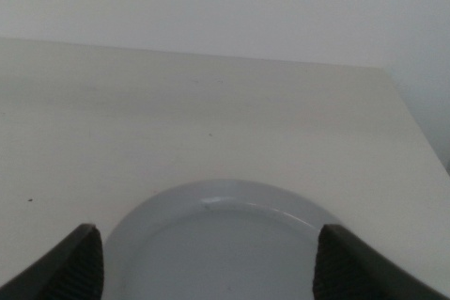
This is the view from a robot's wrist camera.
Operator: Lateral shift needed to align the end effector with the light grey bowl at <228, 243>?
Robot: From here, 0.023 meters to the right.
Operator: What's the distance from my viewpoint to the light grey bowl at <228, 243>?
Robot: Maybe 0.309 meters.
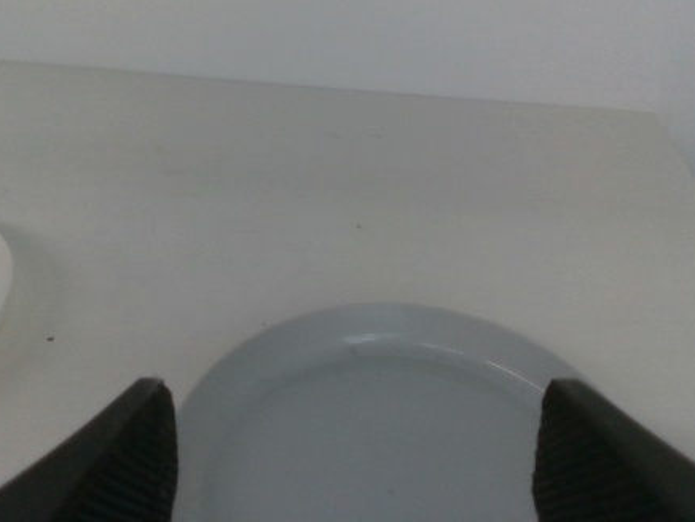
Operator: Lateral shift needed to align the end effector with the light grey bowl at <370, 411>?
Robot: From here, 0.015 meters to the right.
Operator: What's the distance from my viewpoint to the light grey bowl at <370, 411>?
Robot: Maybe 0.309 meters.
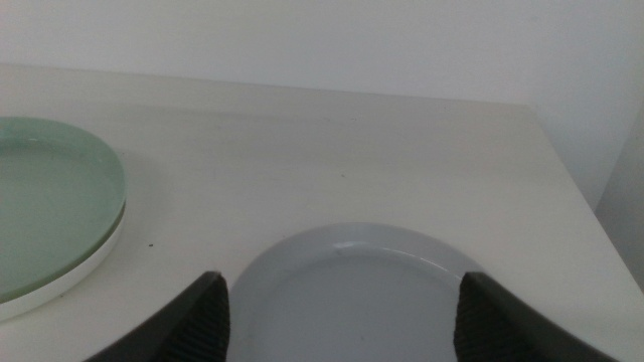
Operator: Lateral shift needed to align the end effector with the grey bowl at <351, 292>?
Robot: From here, 0.015 meters to the right.
Operator: What's the distance from my viewpoint to the white bowl at <85, 268>?
Robot: Maybe 0.314 meters.
